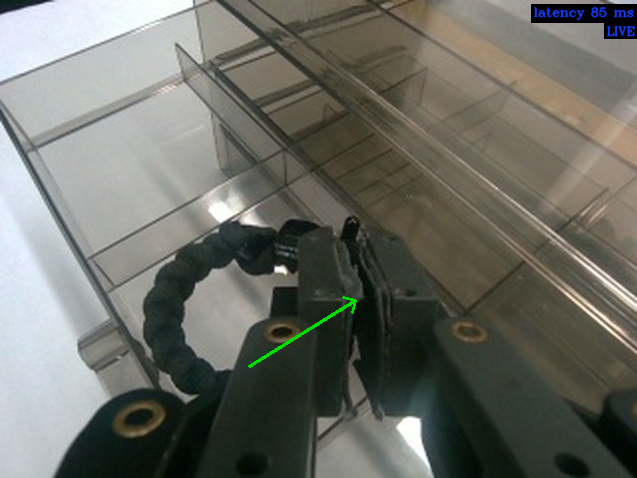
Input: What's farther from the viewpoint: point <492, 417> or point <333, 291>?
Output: Point <333, 291>
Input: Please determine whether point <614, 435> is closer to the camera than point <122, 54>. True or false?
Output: True
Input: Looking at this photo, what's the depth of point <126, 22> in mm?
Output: 329 mm
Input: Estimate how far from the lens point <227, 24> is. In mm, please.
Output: 164 mm
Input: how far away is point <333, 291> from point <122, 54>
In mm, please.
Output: 131 mm
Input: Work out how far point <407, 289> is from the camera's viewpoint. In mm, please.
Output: 78 mm
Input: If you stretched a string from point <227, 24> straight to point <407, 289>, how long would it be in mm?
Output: 135 mm
